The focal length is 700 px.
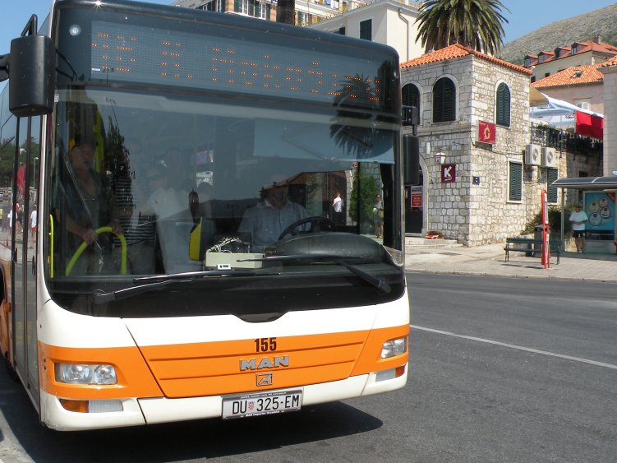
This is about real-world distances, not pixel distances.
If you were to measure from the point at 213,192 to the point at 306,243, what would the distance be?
0.69 meters

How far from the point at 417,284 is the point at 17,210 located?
1238 centimetres

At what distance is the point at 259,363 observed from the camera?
4.20m

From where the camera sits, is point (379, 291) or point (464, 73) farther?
point (464, 73)

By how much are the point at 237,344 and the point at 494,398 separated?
2811 mm

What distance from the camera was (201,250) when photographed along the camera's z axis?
4.20m

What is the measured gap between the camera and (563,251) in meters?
24.0

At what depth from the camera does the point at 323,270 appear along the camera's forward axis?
446 centimetres

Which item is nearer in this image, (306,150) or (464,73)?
(306,150)

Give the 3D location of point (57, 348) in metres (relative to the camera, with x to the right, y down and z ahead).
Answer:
(-1.39, 0.64, 3.82)

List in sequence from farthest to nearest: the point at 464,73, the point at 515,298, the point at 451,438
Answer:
the point at 464,73, the point at 515,298, the point at 451,438

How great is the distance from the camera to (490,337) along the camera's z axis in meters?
8.96

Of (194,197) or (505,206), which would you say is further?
(505,206)

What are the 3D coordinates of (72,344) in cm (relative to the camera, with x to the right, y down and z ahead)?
(-129, 62, 379)

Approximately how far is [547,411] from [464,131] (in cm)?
2375

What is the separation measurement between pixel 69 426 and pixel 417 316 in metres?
7.44

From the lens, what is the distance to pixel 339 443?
4.75 m

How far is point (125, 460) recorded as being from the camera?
4.36 m

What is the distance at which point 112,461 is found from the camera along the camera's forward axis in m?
4.34

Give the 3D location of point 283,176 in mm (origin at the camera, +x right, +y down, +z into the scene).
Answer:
(-166, -359, 4527)

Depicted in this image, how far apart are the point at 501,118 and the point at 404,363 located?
1052 inches

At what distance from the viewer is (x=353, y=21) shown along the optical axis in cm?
5008

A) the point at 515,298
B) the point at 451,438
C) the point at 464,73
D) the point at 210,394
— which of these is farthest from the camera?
the point at 464,73
